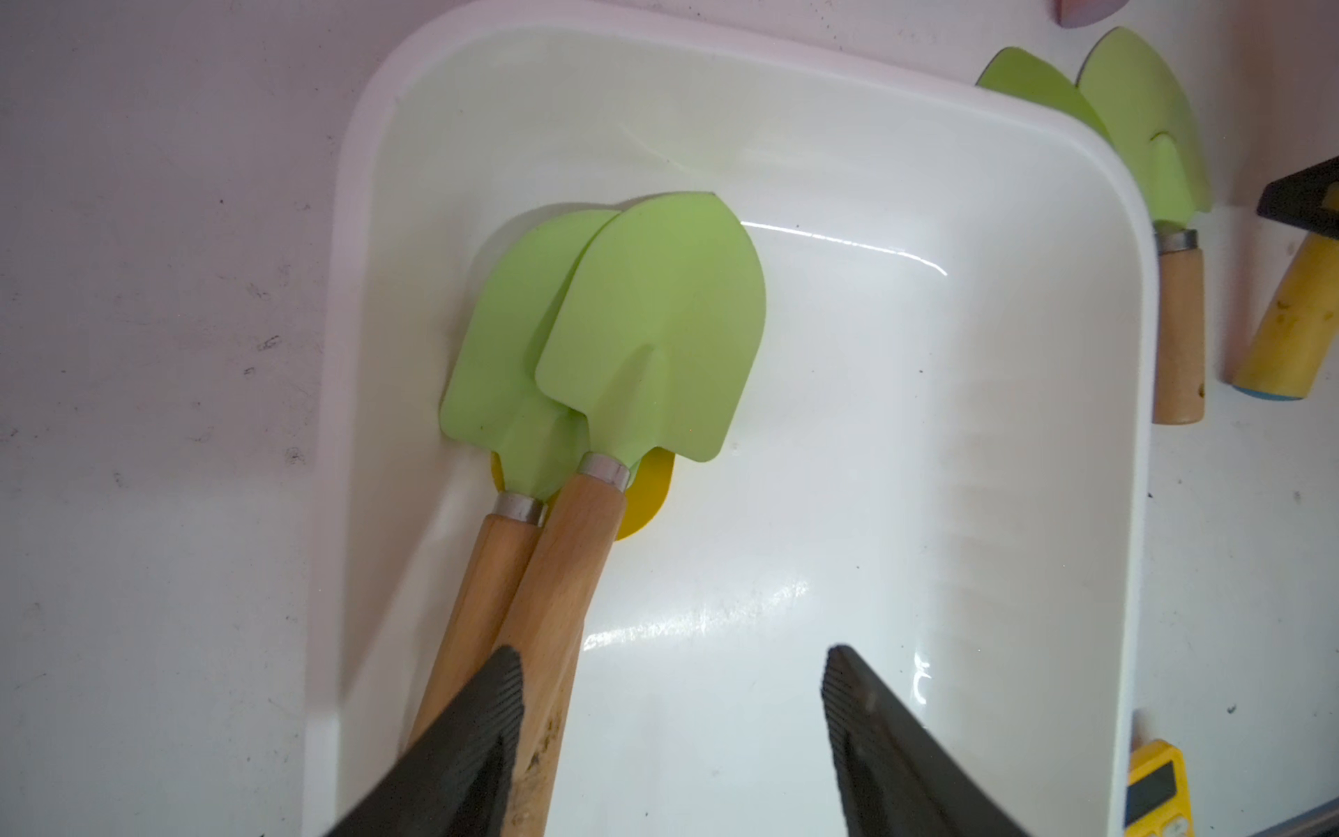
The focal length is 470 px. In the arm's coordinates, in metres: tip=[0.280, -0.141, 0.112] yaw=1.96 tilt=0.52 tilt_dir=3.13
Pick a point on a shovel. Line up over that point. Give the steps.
Shovel: at (657, 326)
Spot straight below the gripper: (620, 549)
Gap right in the picture ≈ 0.010 m
Gap up in the picture ≈ 0.080 m
Picture right, in the arm's axes = (cos(yaw), sin(yaw)) = (cos(1.96), sin(1.96)) = (-0.379, 0.925)
Picture up, in the arm's axes = (-sin(yaw), cos(yaw)) = (-0.925, -0.379)
Move = gap right × picture right + gap up × picture up = 0.010 × (-0.379, 0.925) + 0.080 × (-0.925, -0.379) = (-0.078, -0.021) m
New position = tip + move = (0.280, -0.141) + (-0.078, -0.021) = (0.202, -0.162) m
Length of the move = √((-0.078)² + (-0.021)²) = 0.081 m
Lined up already (within 0.02 m)? 0.081 ≥ 0.02, so no
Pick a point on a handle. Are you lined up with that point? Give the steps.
Handle: at (1178, 379)
Spot straight below the gripper: (620, 549)
Gap right in the picture ≈ 0.264 m
Gap up in the picture ≈ 0.067 m
Picture right, in the arm's axes = (cos(yaw), sin(yaw)) = (cos(1.96), sin(1.96)) = (-0.379, 0.925)
Picture up, in the arm's axes = (-sin(yaw), cos(yaw)) = (-0.925, -0.379)
Move = gap right × picture right + gap up × picture up = 0.264 × (-0.379, 0.925) + 0.067 × (-0.925, -0.379) = (-0.162, 0.219) m
New position = tip + move = (0.280, -0.141) + (-0.162, 0.219) = (0.118, 0.078) m
Length of the move = √((-0.162)² + 0.219²) = 0.272 m
Lined up (within 0.02 m)? 0.272 ≥ 0.02, so no
